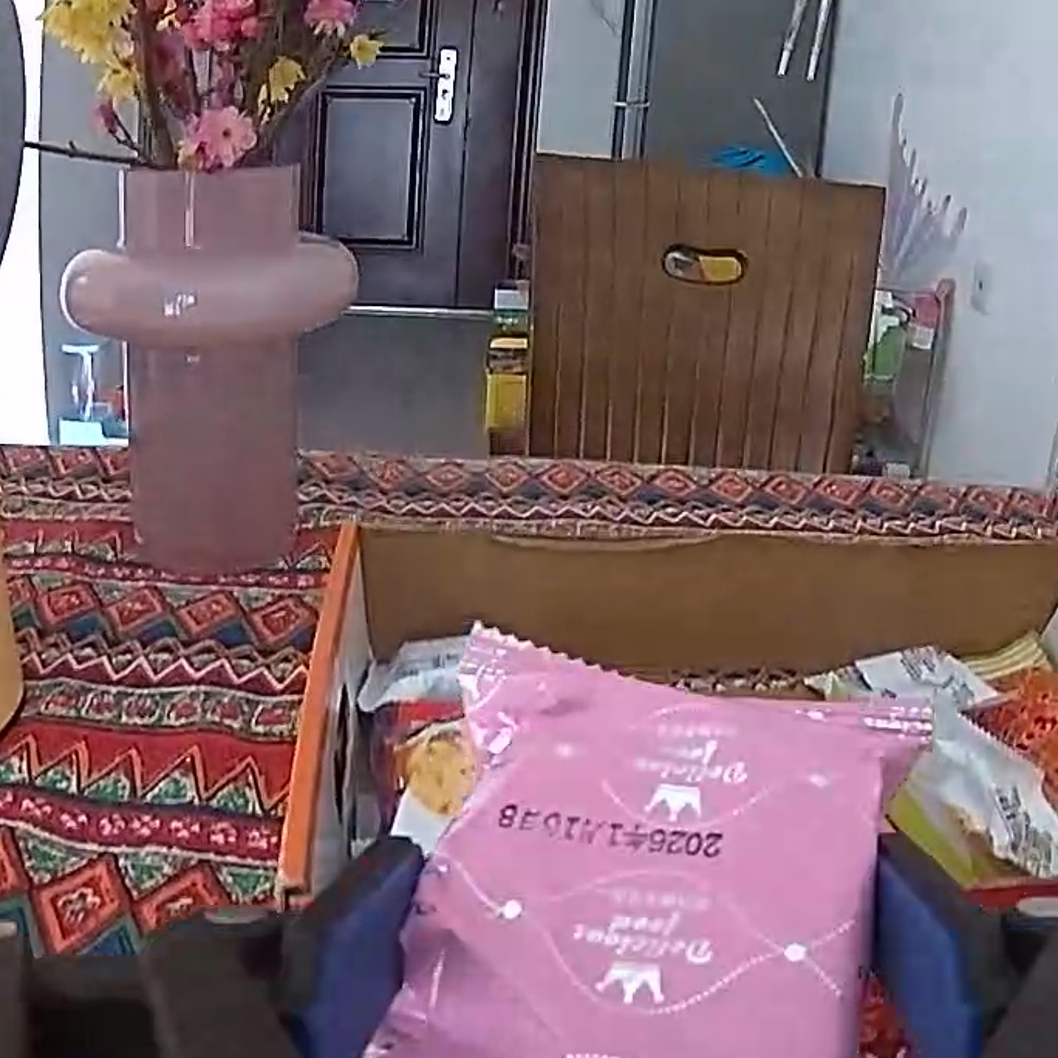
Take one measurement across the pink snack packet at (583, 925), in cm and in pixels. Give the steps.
True size: about 5.5 cm
Endpoints: (418, 894), (863, 979)
Apparent size = sqrt((863 - 418)^2 + (979 - 894)^2) = 453 px
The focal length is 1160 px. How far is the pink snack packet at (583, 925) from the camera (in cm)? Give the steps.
Depth = focal length * true size / apparent size = 1160 * 5.5 / 453 = 14.1 cm
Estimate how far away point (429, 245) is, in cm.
468.8
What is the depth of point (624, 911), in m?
0.134
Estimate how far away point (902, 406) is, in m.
2.186
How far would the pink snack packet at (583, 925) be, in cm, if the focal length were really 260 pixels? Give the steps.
Depth = focal length * true size / apparent size = 260 * 5.5 / 453 = 3.2 cm
